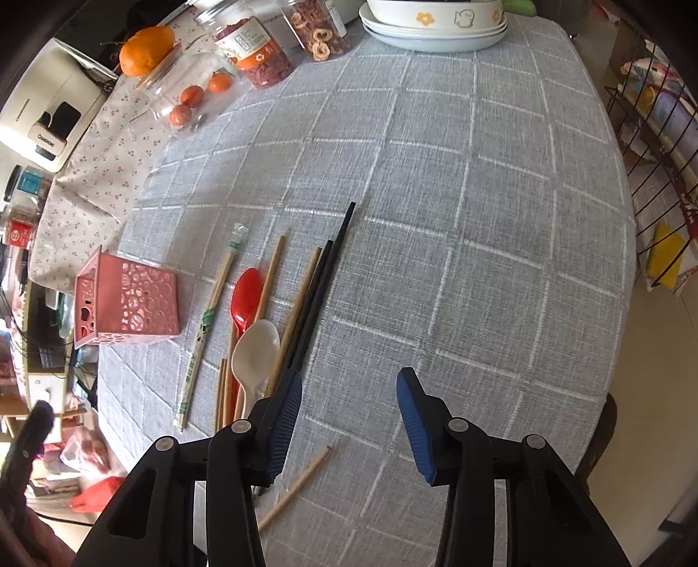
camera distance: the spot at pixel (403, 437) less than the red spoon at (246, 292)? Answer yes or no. Yes
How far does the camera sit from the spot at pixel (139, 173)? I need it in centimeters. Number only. 41
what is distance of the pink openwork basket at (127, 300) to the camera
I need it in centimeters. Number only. 17
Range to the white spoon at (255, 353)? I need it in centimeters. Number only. 19
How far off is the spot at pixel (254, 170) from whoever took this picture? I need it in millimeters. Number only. 222
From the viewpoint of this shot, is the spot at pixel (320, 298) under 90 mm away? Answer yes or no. No
